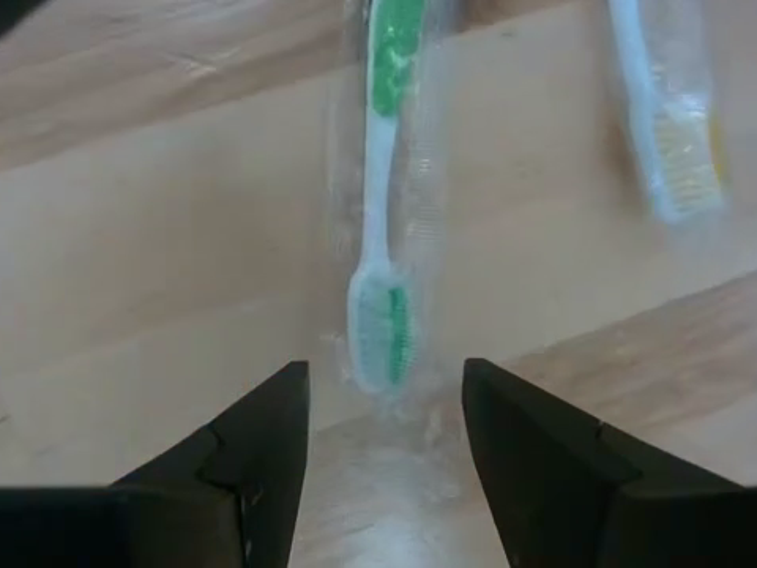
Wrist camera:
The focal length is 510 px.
how much sideways and how much vertical for the gripper to target the toothbrush @ (674,131)
Answer:
Right: 7.9 centimeters / up: 4.9 centimeters
How far in the gripper's pointing direction does the toothbrush @ (674,131) lie beyond the fingertips?
Answer:
Approximately 4.7 centimeters
